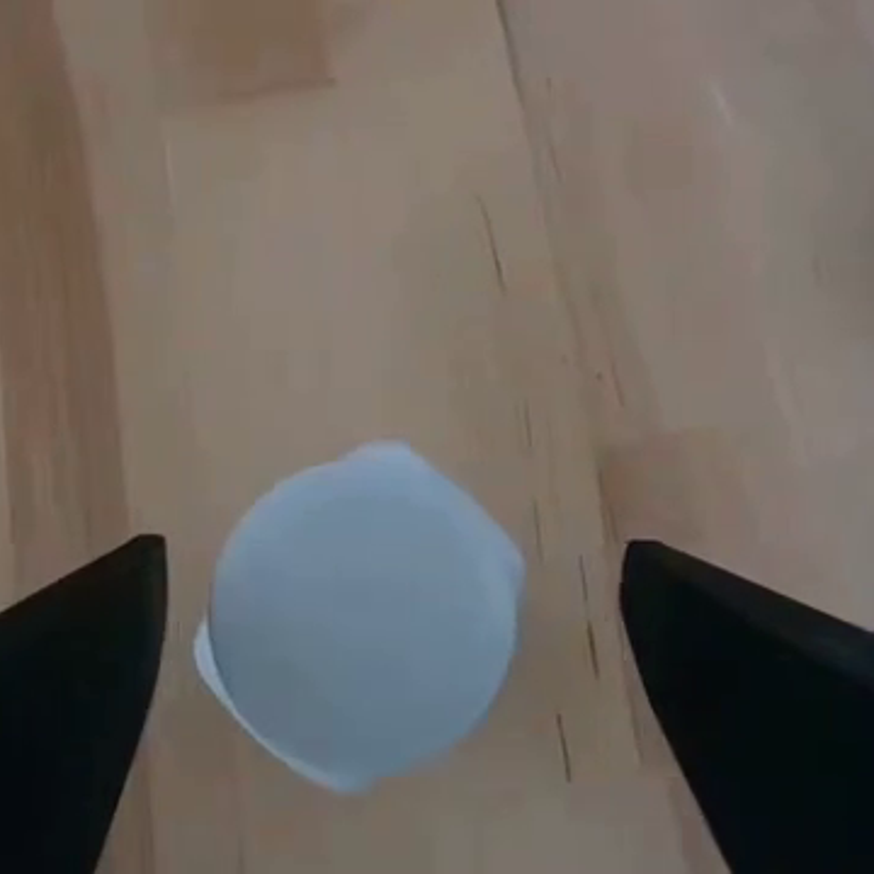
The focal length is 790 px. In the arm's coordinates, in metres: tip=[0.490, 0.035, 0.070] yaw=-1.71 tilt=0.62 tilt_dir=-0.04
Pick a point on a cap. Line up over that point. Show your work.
Cap: pixel (362, 615)
Spot straight below the gripper: (411, 580)
Offset right in the picture ~ -0.006 m
Offset up in the picture ~ -0.005 m
Picture right, in the arm's axes = (cos(yaw), sin(yaw)) = (cos(-1.71), sin(-1.71)) = (-0.139, -0.990)
Picture up, in the arm's axes = (-sin(yaw), cos(yaw)) = (0.990, -0.139)
Move = offset right * picture right + offset up * picture up = -0.006 * (-0.139, -0.990) + (-0.005) * (0.990, -0.139) = (-0.004, 0.007) m
Target = tip + move = (0.490, 0.035) + (-0.004, 0.007) = (0.486, 0.042) m
Length of the move = sqrt((-0.004)**2 + 0.007**2) = 0.008 m
Lined up before moving (within 0.02 m)? 0.008 < 0.02, so yes
